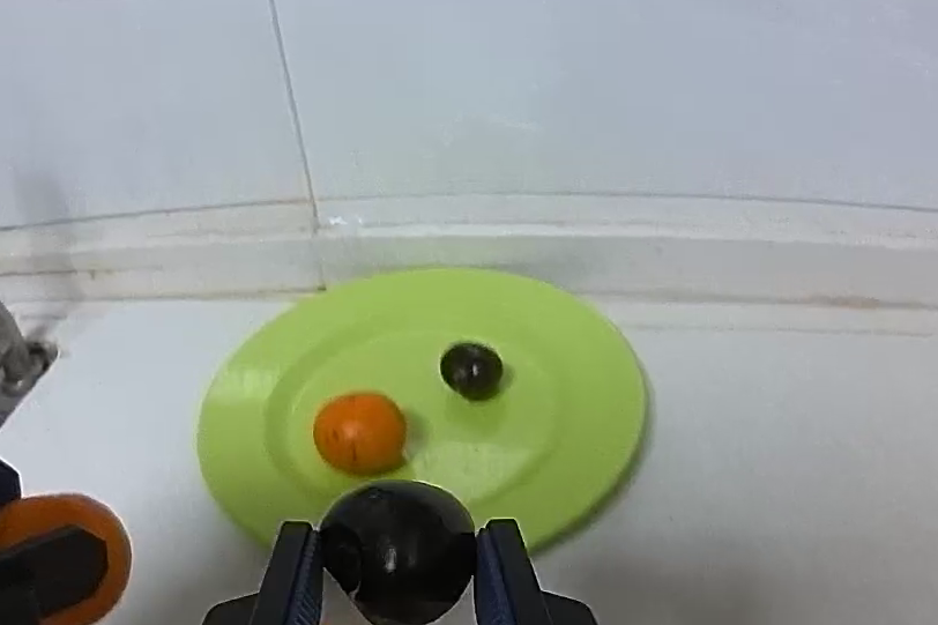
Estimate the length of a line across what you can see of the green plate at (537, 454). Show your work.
Actual size ≈ 21.8 cm
Edges: (203, 404), (645, 412)
Apparent size = √((645 − 203)² + (412 − 404)²) = 442 px
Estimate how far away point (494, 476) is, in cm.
31.0
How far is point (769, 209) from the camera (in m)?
0.372
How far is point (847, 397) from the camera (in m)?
0.320
